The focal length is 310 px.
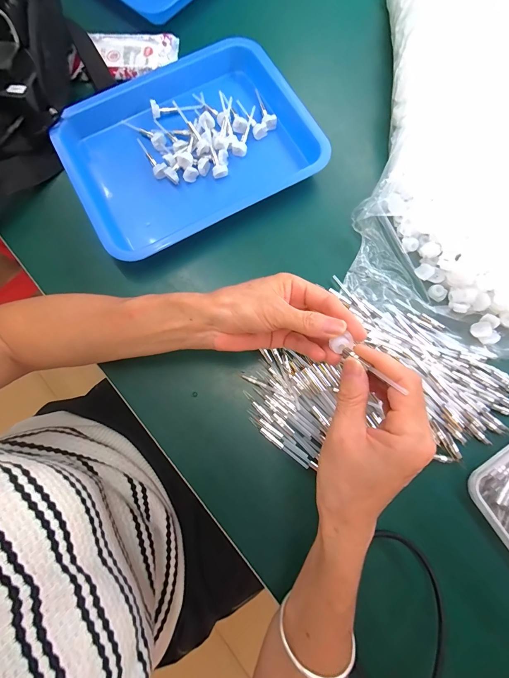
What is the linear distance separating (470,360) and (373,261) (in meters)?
0.147

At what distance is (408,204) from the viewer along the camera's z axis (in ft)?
1.214

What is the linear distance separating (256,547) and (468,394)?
0.858 feet

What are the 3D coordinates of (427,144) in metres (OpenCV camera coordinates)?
(0.204, -0.229, 0.368)

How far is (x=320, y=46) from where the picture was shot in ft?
1.569

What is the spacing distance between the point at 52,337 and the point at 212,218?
0.200m

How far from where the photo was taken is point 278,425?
1.048ft

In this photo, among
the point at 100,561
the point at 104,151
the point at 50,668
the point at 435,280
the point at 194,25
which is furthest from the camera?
the point at 194,25

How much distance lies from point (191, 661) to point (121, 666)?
400mm

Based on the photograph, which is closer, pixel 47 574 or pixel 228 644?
pixel 47 574

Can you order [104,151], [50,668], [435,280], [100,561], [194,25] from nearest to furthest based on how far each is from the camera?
[50,668] → [100,561] → [435,280] → [104,151] → [194,25]

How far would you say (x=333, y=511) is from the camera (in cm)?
20.6

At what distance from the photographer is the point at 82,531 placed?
26.3 centimetres

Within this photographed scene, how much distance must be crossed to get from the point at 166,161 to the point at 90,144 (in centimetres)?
11.7

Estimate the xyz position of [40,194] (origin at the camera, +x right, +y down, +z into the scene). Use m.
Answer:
(-0.261, -0.177, 0.381)

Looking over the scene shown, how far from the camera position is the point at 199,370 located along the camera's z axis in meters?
0.337

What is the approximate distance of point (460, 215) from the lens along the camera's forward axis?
1.202 ft

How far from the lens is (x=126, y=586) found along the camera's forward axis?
0.274 meters

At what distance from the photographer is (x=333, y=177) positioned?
1.316ft

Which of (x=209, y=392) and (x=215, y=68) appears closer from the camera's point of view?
(x=209, y=392)

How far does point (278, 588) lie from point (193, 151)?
47.4cm

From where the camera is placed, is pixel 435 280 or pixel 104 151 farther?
pixel 104 151

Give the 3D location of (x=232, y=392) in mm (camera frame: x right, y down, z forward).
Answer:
(-24, 57, 331)
